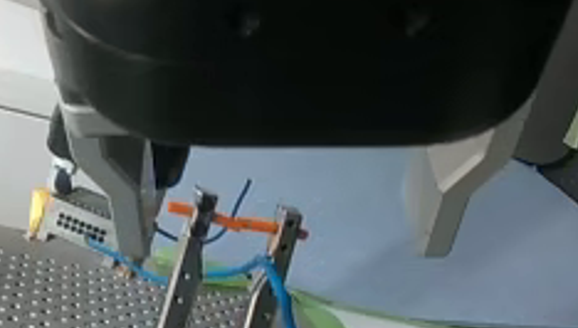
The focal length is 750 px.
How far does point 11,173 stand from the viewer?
3.555 feet

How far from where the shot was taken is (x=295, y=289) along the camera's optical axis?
73.5 centimetres

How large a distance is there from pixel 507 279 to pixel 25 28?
0.87 m

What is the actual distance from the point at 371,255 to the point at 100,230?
53.3 cm

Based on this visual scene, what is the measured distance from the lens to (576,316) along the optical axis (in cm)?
84.4

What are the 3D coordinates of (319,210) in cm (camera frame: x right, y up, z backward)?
(3.7, -5.7, -91.5)

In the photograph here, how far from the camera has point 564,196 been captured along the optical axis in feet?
3.71

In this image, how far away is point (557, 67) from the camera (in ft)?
3.95

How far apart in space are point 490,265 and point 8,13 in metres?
0.87

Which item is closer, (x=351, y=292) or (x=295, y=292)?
(x=295, y=292)

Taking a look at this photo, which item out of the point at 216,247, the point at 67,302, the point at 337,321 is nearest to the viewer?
the point at 67,302

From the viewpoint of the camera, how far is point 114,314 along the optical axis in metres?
0.52

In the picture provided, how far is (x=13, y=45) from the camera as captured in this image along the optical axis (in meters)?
1.25

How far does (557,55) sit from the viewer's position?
1.21 metres

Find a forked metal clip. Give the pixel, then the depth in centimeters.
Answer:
(186,309), 20.1 centimeters

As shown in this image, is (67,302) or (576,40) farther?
(576,40)

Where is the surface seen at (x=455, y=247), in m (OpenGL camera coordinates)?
(0.199, -0.101, -0.916)

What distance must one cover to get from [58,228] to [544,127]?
99.9cm
